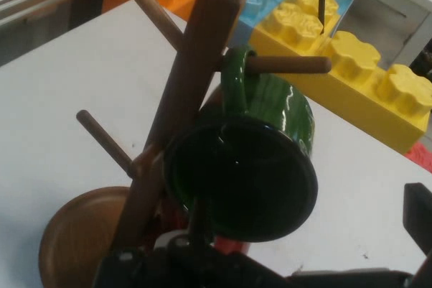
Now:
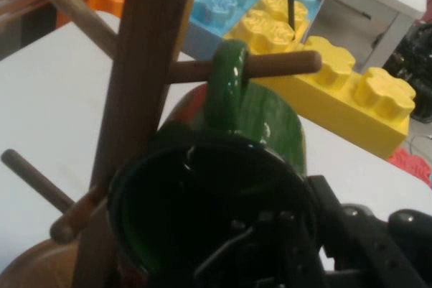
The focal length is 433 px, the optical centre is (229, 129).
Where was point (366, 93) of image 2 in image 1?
[388, 88]
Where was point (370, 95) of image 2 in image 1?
[392, 90]
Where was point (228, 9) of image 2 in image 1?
[261, 1]
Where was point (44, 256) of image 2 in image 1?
[92, 202]
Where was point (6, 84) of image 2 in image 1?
[61, 59]
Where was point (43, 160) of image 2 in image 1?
hidden
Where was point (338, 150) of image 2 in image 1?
[353, 139]
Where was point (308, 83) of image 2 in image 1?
[333, 75]
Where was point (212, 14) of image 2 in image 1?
[245, 5]
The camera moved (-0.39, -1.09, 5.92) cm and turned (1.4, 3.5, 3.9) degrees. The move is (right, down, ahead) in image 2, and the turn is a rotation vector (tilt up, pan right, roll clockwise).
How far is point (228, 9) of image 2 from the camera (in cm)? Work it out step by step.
Same point in image 1: (261, 1)
Lens distortion: small
Corrected for the turn = (261, 1) rotated by (-1.4, -3.5, -3.9) degrees = (226, 12)
Shift in y = 12 - 9 = 3 px, too small to triangulate
Estimated depth ≈ 89.7 cm
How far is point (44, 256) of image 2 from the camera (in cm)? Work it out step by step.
Same point in image 1: (92, 202)
Lens distortion: small
Corrected for the turn = (92, 202) rotated by (-1.4, -3.5, -3.9) degrees = (67, 225)
Shift in y = 225 - 256 = -31 px
Pixels from centre = 225 - 129 = 96 px
Depth = (focal length * move down - pixels from centre * move ahead) / shift = (433 * (-1.09) - 96 * 5.92) / (-31) = (-471.97 - 568.32) / (-31) = -1040.29 / (-31) = 33.6 cm
